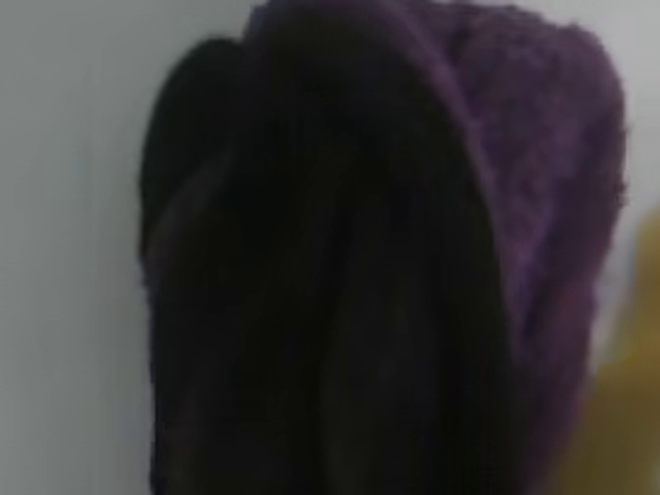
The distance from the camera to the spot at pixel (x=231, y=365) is 4.3 in.
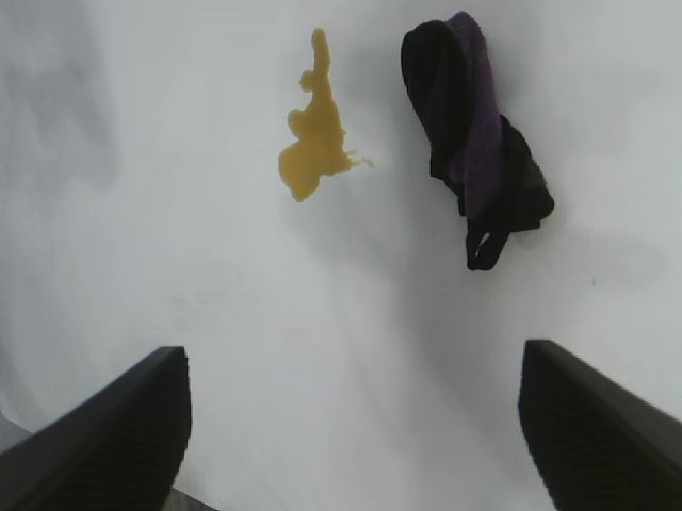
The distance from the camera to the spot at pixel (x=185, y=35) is 16.4 in.
